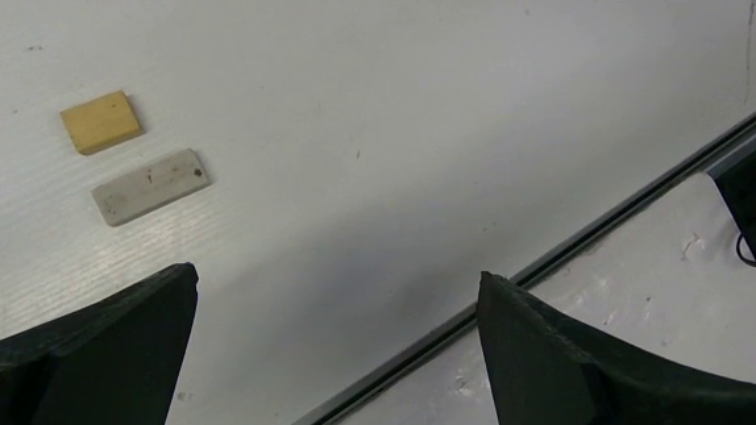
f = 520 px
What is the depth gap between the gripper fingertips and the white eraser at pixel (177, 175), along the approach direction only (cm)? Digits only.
10.3
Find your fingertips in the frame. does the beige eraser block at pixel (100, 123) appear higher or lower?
higher
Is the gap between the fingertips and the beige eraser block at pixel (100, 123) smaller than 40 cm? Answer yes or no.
yes
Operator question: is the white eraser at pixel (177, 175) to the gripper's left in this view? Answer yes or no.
yes
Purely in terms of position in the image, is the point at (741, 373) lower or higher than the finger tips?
lower
